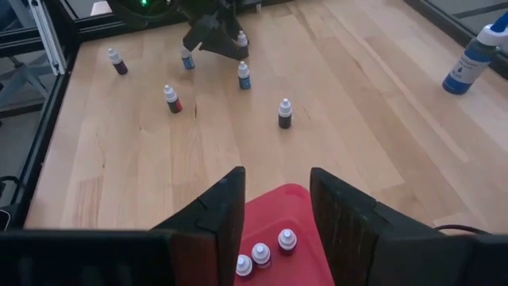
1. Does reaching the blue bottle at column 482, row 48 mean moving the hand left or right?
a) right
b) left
a) right
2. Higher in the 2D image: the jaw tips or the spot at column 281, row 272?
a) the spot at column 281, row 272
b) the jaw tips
b) the jaw tips
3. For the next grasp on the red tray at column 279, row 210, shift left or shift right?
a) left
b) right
b) right
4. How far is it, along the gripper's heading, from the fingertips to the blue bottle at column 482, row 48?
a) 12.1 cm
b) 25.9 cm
b) 25.9 cm
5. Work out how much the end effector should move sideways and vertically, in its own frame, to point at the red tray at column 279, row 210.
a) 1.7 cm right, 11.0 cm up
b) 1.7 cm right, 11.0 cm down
b) 1.7 cm right, 11.0 cm down
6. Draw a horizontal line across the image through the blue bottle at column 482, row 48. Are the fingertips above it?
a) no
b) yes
a) no
